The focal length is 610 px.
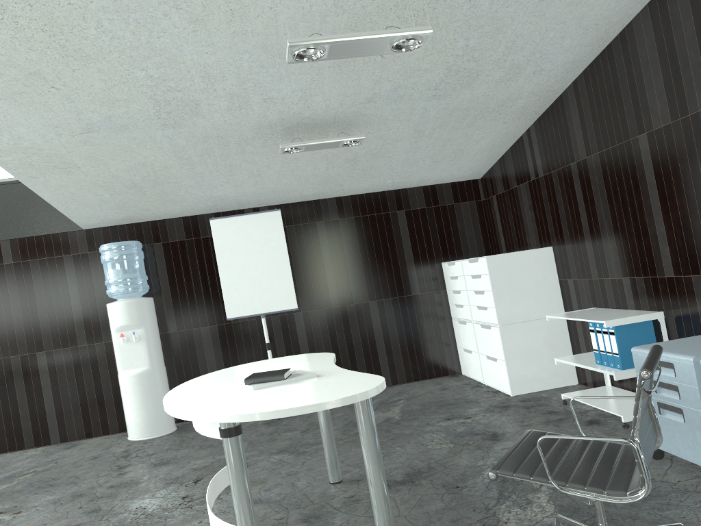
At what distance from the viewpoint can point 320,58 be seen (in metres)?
2.65

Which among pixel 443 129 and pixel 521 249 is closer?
pixel 443 129

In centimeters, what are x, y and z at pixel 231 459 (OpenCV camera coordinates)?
(-44, 74, 227)

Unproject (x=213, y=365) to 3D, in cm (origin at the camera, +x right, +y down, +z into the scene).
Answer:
(-135, 100, 596)

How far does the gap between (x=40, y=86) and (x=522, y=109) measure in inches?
132

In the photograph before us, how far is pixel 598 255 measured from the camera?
173 inches

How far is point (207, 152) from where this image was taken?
4.51m

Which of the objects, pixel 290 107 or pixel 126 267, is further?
pixel 126 267

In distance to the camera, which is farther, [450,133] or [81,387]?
[81,387]

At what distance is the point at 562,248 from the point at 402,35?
294 centimetres

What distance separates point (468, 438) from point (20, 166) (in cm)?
357

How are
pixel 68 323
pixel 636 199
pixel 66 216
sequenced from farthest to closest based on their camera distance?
pixel 68 323
pixel 66 216
pixel 636 199

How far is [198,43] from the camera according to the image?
10.3 ft

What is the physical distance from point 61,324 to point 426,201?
3781mm

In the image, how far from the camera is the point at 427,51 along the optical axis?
3610mm

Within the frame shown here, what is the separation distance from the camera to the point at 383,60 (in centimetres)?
362

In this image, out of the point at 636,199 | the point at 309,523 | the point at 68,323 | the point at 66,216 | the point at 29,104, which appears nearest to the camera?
the point at 309,523

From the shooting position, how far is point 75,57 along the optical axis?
307cm

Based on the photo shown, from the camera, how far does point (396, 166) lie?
5551 mm

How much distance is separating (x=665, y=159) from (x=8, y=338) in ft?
18.6

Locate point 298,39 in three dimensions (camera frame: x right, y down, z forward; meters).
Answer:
(-0.21, -0.91, 2.46)

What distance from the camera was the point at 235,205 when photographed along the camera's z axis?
592 centimetres

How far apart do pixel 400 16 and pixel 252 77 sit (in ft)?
3.08
